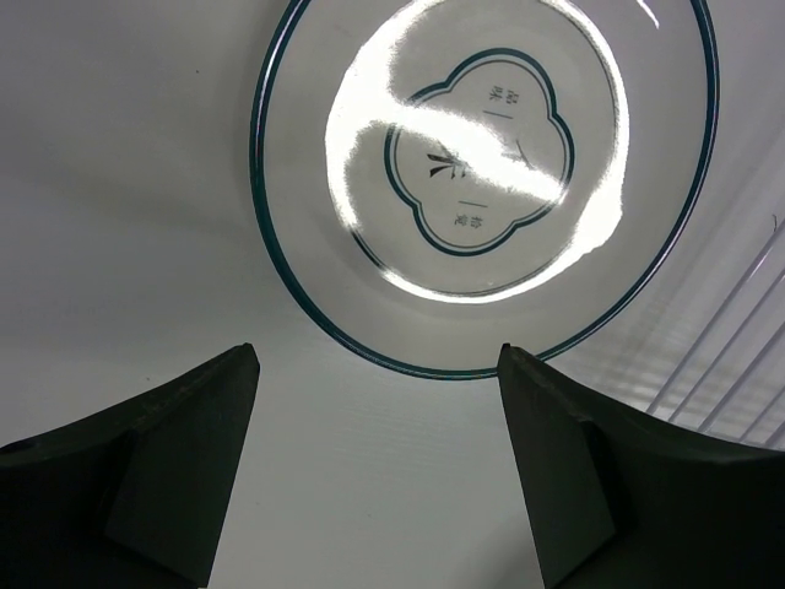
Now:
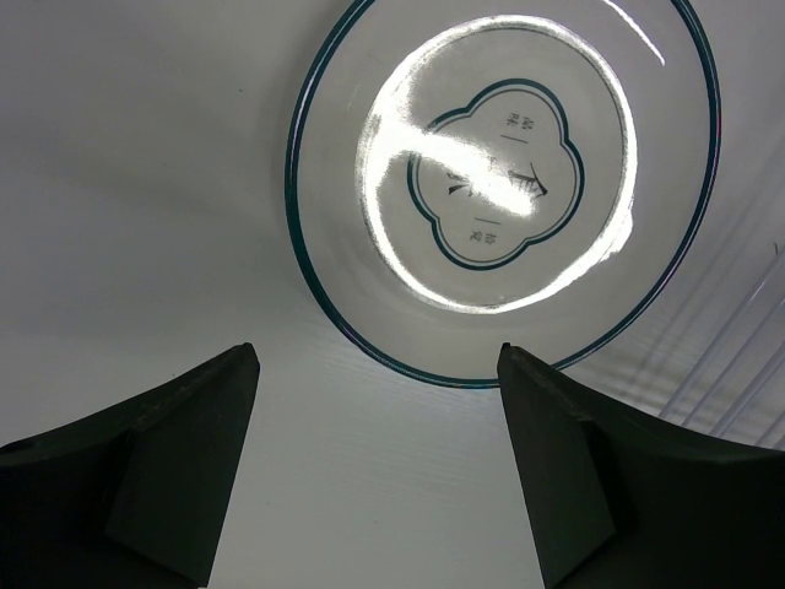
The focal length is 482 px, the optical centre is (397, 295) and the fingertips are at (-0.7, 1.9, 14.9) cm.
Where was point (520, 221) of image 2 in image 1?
[507, 202]
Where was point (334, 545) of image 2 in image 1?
[329, 543]
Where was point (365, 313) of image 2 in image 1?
[347, 309]
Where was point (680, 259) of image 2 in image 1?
[677, 236]
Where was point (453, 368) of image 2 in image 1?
[442, 360]
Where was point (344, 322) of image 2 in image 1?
[326, 320]
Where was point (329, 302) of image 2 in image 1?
[308, 299]
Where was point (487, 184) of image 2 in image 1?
[471, 164]
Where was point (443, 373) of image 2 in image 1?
[433, 366]
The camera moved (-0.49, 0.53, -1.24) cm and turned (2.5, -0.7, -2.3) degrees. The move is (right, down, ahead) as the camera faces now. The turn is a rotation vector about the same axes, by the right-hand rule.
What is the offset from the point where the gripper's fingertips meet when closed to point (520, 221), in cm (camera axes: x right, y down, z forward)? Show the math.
Match in image 1: (507, 202)
Lens distortion: small
Without the rotation = (507, 202) rotated by (-2.5, 0.7, 2.3) degrees = (516, 228)
Parallax in y = 228 - 221 = 7 px, too small to triangulate
Depth: about 20.9 cm
Right of the camera = (x - centre x) * depth / focal length = (520 - 397) * 20.9 / 482 = 5.3 cm
Down from the camera = (y - centre y) * depth / focal length = (221 - 295) * 20.9 / 482 = -3.2 cm
From the fingertips = (right, down, depth) - fingertips = (5.3, -3.2, 20.9) - (-0.7, 1.9, 14.9) = (6.0, -5.1, 6.0) cm
Between the fingers? no
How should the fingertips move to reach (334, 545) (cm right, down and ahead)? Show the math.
Match in image 1: (329, 543)
Lens distortion: small
Without the rotation = (329, 543) rotated by (-2.5, 0.7, 2.3) degrees = (323, 567)
Parallax in y = 567 - 545 = 22 px
Pixels from centre = 567 - 295 = 272 px
Depth = (focal length * move down - pixels from centre * move ahead) / parallax = (482 * 0.53 - 272 * (-1.24)) / 22 = (255.46 - (-337.28)) / 22 = 592.74 / 22 = 26.9 cm
Right of the camera = (x - centre x) * depth / focal length = (334 - 397) * 26.9 / 482 = -3.5 cm
Down from the camera = (y - centre y) * depth / focal length = (545 - 295) * 26.9 / 482 = 14.0 cm
From the fingertips = (right, down, depth) - fingertips = (-3.5, 14.0, 26.9) - (-0.7, 1.9, 14.9) = (-2.8, 12.1, 12.0) cm
Between the fingers? no
